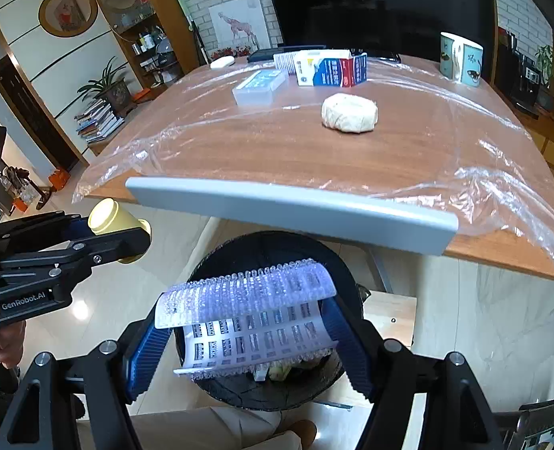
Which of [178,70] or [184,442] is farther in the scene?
[178,70]

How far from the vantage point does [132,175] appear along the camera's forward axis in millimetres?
266

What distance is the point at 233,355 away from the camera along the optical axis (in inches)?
3.37

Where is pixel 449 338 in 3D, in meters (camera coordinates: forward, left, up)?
(0.724, -0.705, -0.432)

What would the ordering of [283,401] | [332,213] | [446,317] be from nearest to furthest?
1. [332,213]
2. [283,401]
3. [446,317]

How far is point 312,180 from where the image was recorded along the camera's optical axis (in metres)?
0.20

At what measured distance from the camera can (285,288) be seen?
88 mm

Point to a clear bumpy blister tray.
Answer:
(247,312)

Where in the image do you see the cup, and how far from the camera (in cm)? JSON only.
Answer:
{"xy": [111, 218], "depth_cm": 12.6}

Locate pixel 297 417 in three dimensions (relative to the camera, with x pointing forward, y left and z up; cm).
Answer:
(68.7, -9.5, -69.1)

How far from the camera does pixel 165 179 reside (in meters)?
0.21

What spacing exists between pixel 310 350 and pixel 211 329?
0.138 ft

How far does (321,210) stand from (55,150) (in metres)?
3.47

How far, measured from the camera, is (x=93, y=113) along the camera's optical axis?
1151 mm

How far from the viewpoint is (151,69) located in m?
1.58

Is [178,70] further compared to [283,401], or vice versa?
[178,70]

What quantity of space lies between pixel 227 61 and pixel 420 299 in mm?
1033

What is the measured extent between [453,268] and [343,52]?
3.357 feet

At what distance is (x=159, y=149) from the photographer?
0.937 feet
